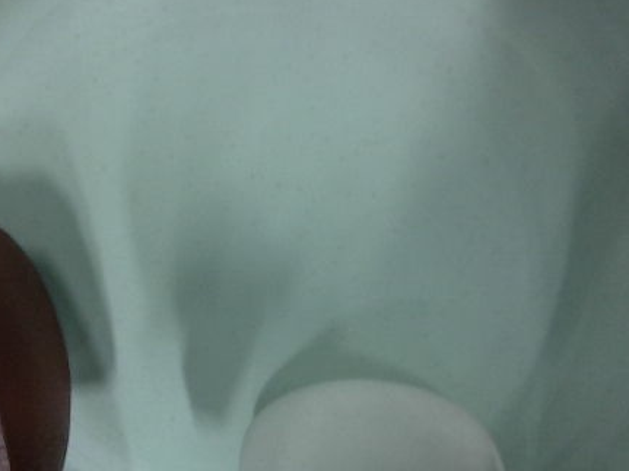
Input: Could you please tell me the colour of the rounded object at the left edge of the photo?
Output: Dark brown
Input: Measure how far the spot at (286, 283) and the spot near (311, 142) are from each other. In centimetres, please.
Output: about 3.2 cm
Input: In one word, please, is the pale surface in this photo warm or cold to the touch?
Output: I can't tell the surface's temperature from a photo.
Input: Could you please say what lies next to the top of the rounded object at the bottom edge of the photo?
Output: A dark shadow on the pale green surface is next to it.
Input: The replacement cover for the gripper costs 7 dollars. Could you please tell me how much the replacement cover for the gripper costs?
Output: The replacement cover costs 7 dollars.
